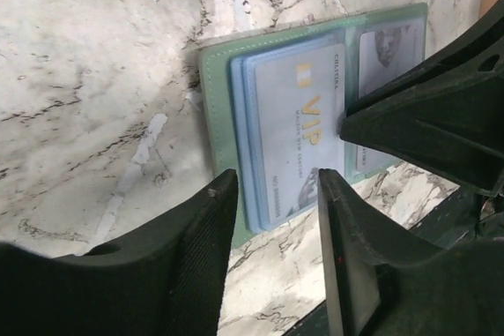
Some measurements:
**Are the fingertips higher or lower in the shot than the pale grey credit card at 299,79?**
Lower

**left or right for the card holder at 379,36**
Right

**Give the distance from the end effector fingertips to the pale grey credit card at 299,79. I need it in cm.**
5.6 centimeters

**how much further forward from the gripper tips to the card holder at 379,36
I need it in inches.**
3.7 inches

